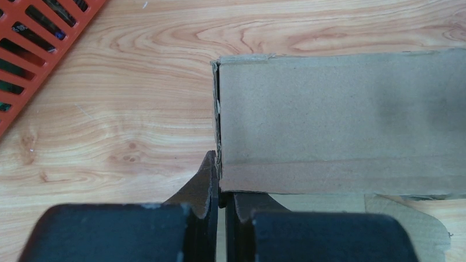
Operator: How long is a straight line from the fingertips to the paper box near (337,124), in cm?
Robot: ~7.2 cm
